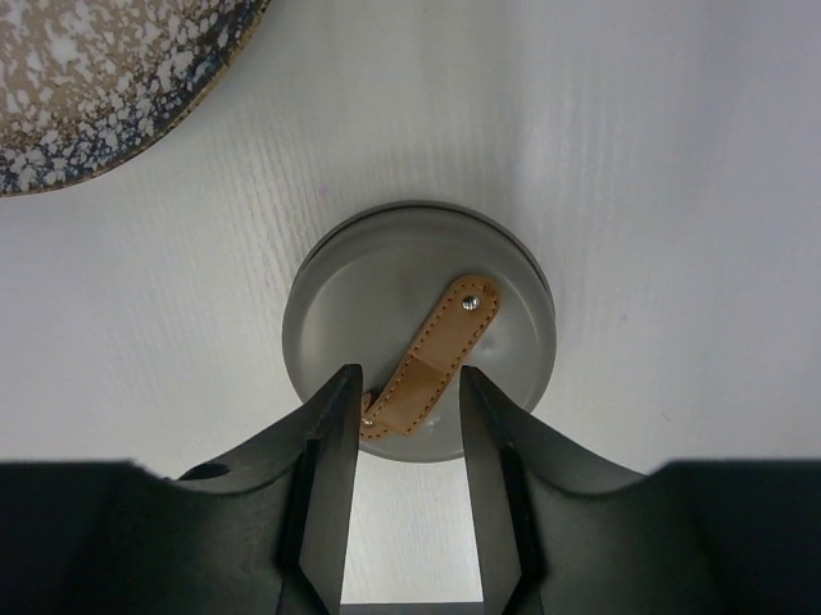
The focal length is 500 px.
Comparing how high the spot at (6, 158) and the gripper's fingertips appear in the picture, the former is higher.
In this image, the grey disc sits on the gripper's left.
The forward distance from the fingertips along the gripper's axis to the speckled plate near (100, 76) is 0.086 m.
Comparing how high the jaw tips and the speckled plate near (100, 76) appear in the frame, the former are lower.
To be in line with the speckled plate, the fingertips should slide 0.103 m left.
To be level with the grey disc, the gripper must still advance 0.042 m.
